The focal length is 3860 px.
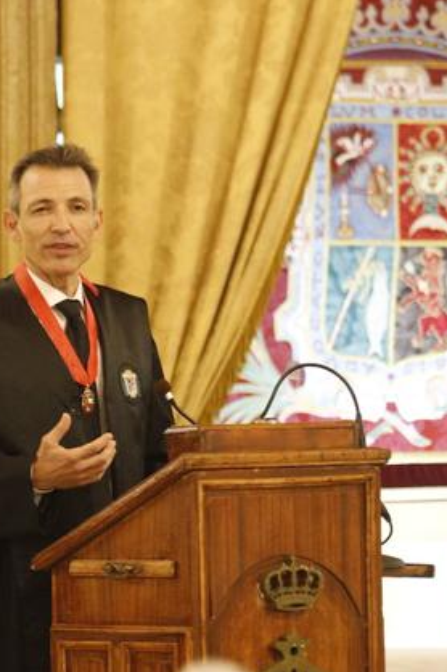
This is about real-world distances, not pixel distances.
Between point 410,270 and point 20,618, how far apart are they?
16.2 feet

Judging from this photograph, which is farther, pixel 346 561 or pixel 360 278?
pixel 360 278

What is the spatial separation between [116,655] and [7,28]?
3549 millimetres

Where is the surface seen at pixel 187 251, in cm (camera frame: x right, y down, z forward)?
(-10, -24, 1092)

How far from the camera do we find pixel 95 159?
10806mm

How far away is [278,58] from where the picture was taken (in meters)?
11.0

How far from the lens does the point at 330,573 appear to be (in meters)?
7.46

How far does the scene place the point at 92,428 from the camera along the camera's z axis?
8.30 meters

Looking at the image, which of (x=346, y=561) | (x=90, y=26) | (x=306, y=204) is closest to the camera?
(x=346, y=561)

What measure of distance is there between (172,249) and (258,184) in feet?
1.09

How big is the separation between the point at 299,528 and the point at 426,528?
215 inches

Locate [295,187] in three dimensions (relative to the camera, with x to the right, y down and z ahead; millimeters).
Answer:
(204, -424, 11047)

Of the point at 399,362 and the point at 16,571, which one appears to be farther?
the point at 399,362

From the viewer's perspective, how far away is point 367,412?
42.1 ft

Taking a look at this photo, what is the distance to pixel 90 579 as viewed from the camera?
296 inches

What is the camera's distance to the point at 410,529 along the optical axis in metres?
12.9

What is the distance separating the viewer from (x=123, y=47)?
1092 centimetres

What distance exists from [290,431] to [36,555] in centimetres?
79

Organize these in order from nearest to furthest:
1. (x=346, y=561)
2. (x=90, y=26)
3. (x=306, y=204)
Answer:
(x=346, y=561), (x=90, y=26), (x=306, y=204)

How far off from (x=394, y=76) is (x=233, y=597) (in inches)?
222

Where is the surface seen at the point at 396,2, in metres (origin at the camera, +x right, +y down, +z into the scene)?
(0.57, -1.10, 12.77)

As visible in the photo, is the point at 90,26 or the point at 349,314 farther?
the point at 349,314

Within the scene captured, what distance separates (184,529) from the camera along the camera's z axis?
7.37m
